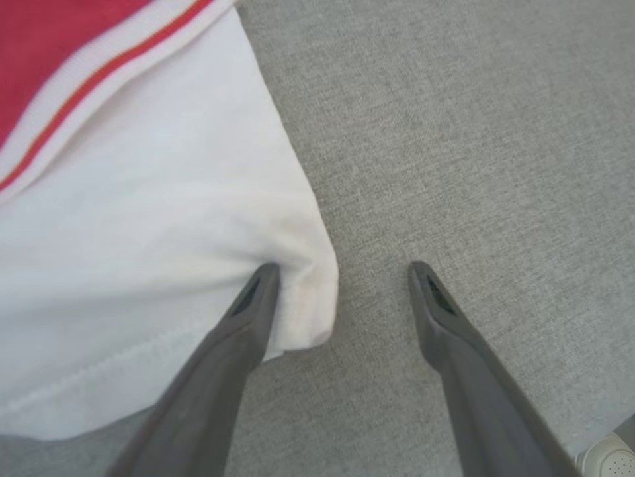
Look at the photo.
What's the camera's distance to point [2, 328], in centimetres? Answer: Approximately 9.3 cm.
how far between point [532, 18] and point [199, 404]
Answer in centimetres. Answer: About 18.6 cm.
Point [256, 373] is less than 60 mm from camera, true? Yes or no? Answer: No
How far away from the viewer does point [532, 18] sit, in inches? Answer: 5.3 in or so.
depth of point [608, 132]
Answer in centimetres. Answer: 12.1 cm, roughly.
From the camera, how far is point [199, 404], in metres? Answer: About 0.064 m.
